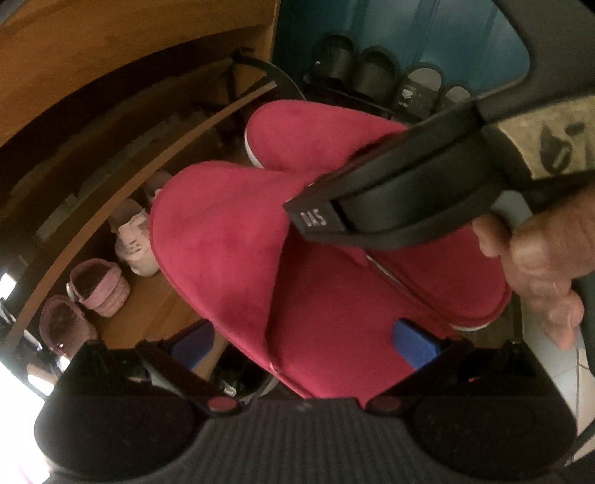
- the point at (146, 68) depth (from camera): 37 cm
- estimated 3D distance, the point at (146, 68) to the point at (384, 303): 56 cm
- nearer item, the point at (292, 376) vs the point at (130, 341): the point at (292, 376)
- the point at (130, 341) → the point at (168, 62) length: 52 cm
- camera proximity the point at (285, 83) vs the point at (384, 303): the point at (384, 303)
- the point at (253, 98) camera distance: 37 cm
- depth of the point at (168, 62): 41 cm
